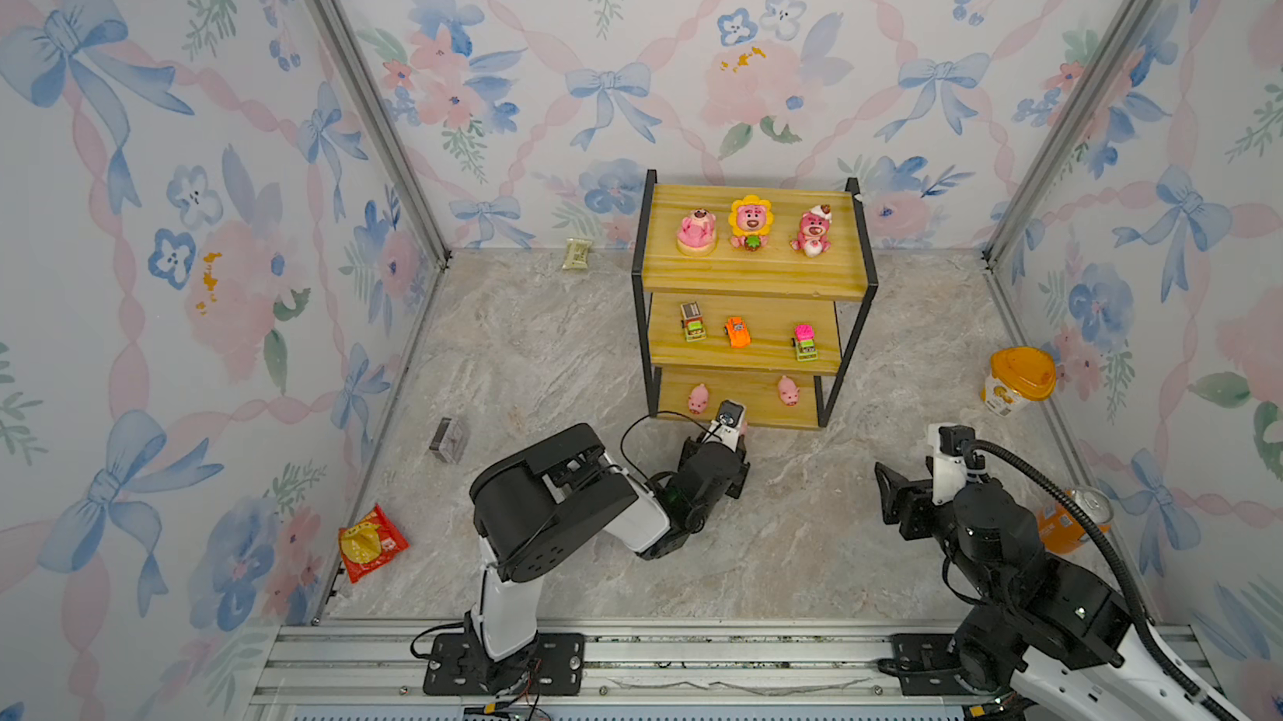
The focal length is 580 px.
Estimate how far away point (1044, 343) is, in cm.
110.7
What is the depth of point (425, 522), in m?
0.878
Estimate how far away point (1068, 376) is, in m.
1.038
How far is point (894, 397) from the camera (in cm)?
101.3
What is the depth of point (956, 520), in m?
0.581
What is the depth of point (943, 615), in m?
0.799
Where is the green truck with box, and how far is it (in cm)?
(691, 314), 85.5 cm
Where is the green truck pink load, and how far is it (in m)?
(805, 340), 0.837 m
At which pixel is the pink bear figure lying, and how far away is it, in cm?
(813, 231), 71.6 cm
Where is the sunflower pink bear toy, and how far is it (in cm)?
(751, 217), 72.1 cm
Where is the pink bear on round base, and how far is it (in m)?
(699, 235), 0.728 m
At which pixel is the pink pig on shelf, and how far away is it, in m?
(789, 394), 0.976 m
